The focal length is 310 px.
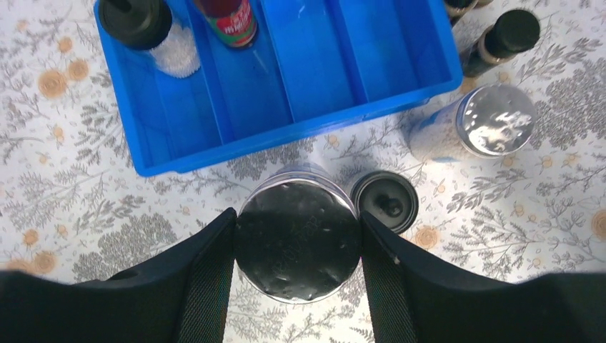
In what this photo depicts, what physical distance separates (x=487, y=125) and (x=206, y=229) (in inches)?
8.90

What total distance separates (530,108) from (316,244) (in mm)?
217

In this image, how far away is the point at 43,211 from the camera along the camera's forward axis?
0.414 meters

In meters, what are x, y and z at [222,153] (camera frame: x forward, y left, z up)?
(0.313, 0.084, 0.022)

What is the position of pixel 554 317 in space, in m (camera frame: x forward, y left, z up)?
(0.036, -0.030, -0.017)

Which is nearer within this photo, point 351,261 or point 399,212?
point 351,261

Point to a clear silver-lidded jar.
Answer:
(296,233)

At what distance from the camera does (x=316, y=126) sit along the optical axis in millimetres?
308

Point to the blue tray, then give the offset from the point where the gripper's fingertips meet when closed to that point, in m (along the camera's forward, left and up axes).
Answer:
[286, 136], offset (0.160, 0.016, 0.057)

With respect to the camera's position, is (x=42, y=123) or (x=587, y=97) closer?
(x=587, y=97)

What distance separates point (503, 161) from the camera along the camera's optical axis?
38.2 centimetres

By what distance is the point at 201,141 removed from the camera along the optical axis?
15.65 inches

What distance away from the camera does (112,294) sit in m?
0.046

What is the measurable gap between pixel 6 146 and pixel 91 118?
0.128 meters

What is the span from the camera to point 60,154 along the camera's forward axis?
1.353 feet

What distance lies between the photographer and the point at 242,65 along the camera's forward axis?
15.52 inches

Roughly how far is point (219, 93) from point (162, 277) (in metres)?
0.337

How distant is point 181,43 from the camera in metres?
0.339

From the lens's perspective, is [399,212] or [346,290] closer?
[399,212]
